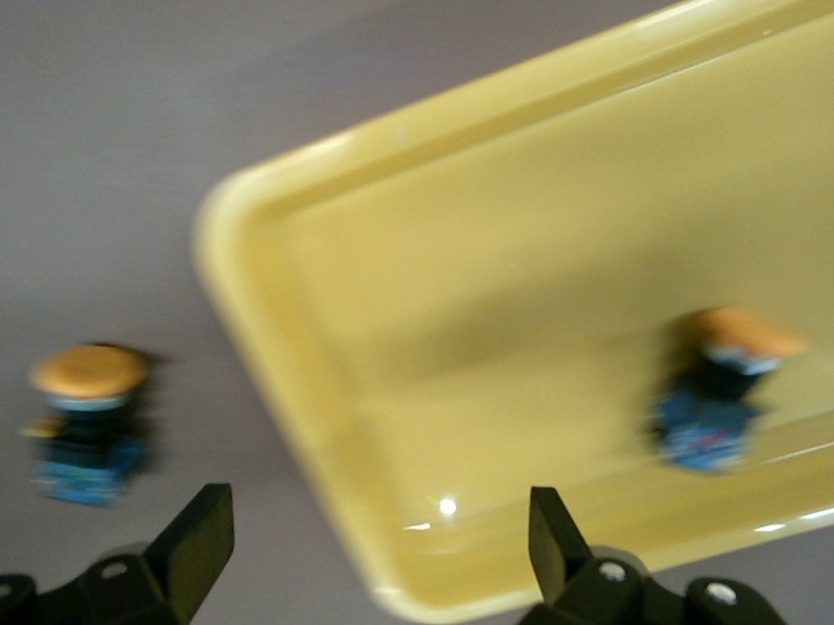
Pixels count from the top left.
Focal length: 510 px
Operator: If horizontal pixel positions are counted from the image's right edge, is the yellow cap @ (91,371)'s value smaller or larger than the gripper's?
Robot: larger
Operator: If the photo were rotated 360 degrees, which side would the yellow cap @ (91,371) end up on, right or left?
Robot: left
